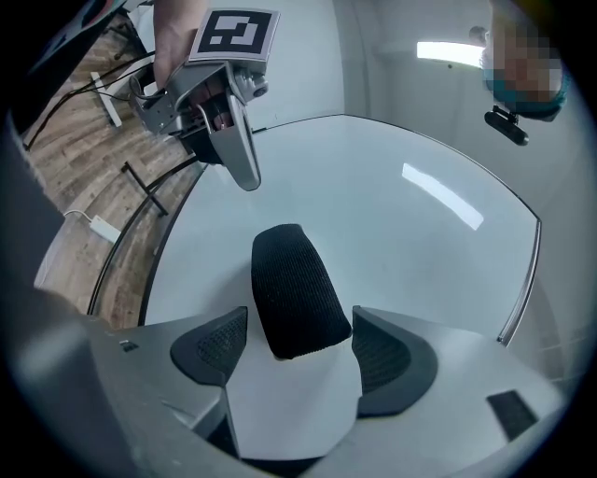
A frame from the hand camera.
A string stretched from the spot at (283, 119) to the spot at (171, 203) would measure 167.2 centimetres.
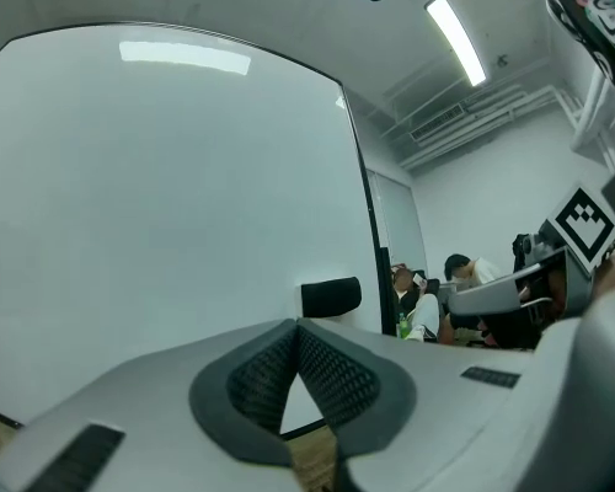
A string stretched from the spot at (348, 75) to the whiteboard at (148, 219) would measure 282.1 centimetres.
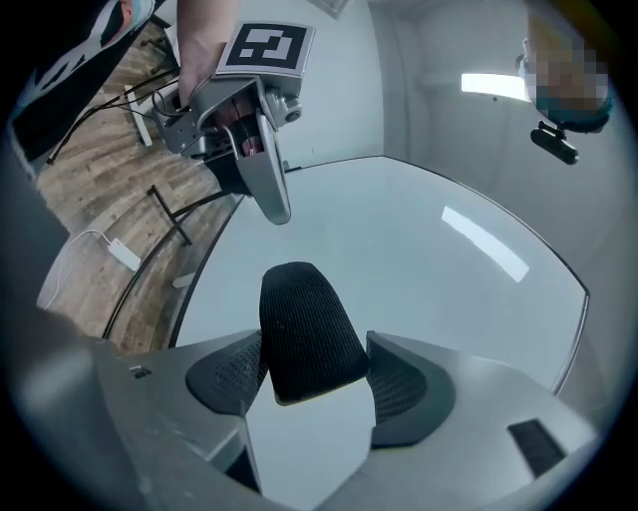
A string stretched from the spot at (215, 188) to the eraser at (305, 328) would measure 217.2 centimetres.
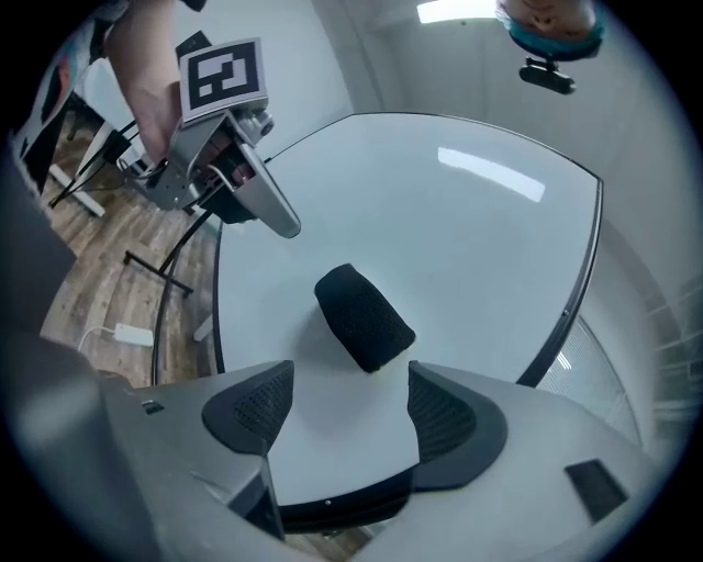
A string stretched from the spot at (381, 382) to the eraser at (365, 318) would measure 6.3 centimetres.
